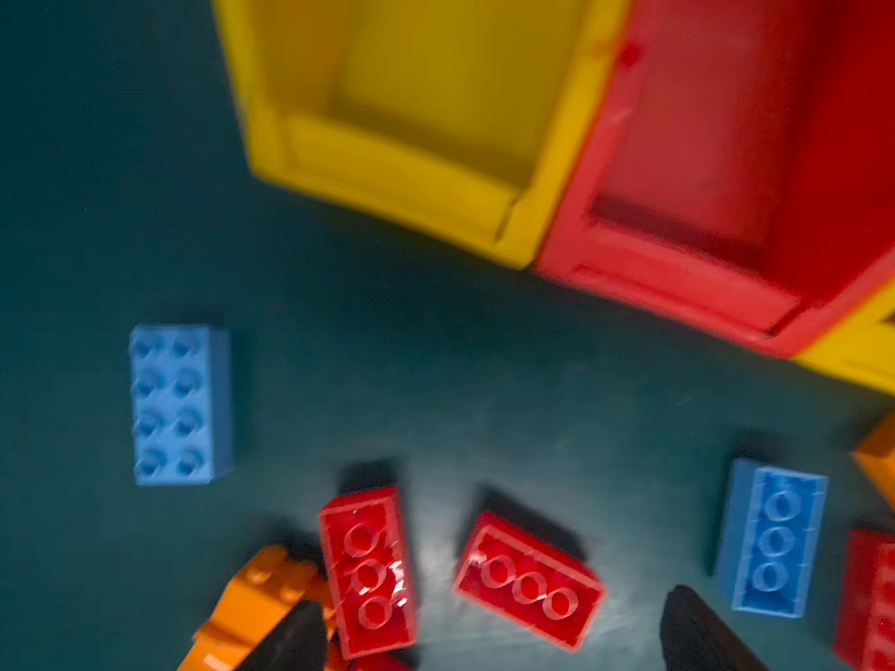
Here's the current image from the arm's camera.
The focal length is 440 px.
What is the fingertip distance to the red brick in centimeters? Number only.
12.3
